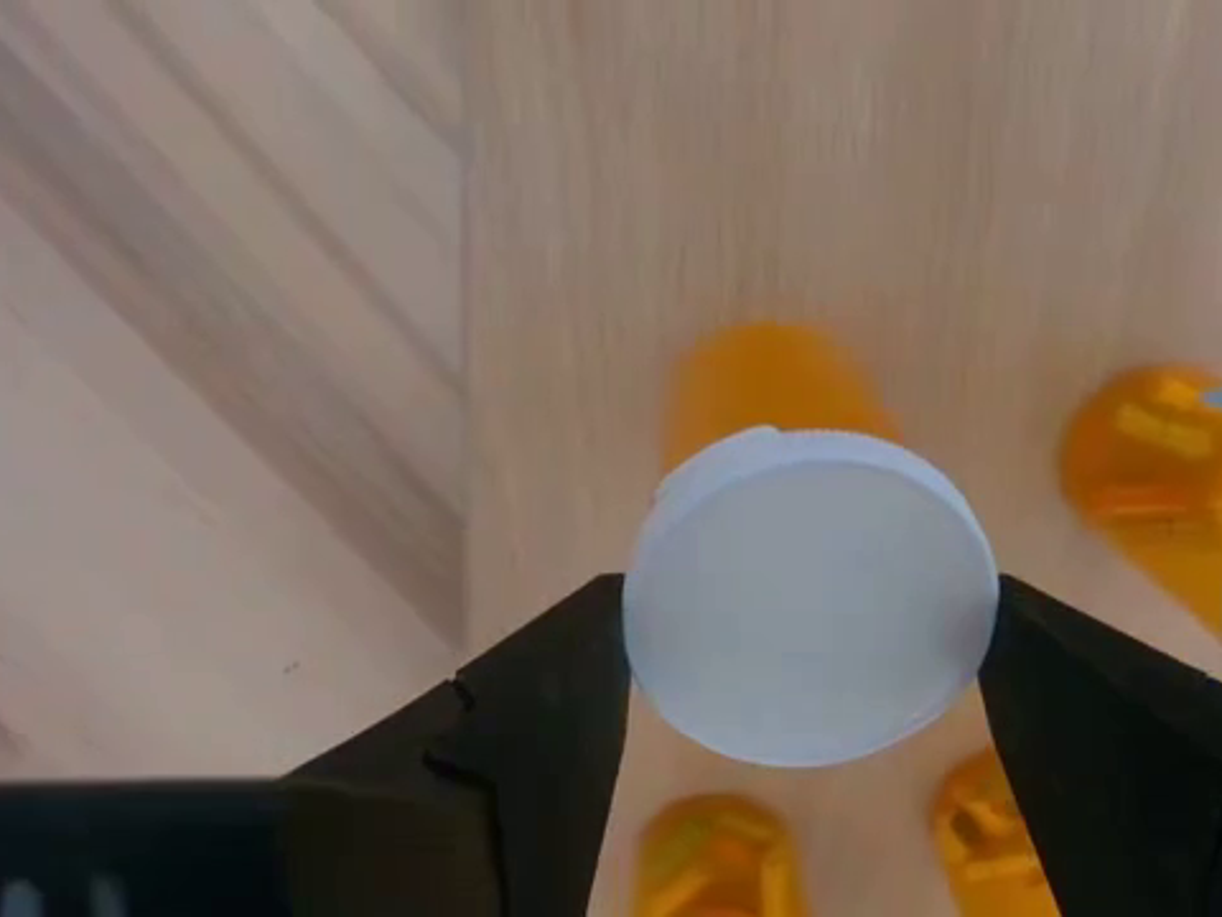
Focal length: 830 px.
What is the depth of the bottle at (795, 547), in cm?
9.3
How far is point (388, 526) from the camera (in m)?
0.21
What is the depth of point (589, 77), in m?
0.14
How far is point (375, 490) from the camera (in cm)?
21.2
